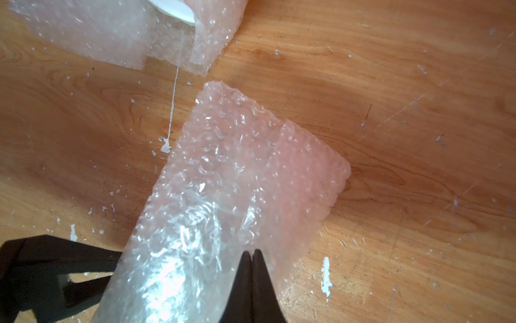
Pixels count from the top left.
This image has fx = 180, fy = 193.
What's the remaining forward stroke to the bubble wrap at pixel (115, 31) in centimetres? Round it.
10 cm
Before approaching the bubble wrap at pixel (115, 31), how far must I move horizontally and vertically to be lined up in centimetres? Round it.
Left: 11 cm, then up: 11 cm
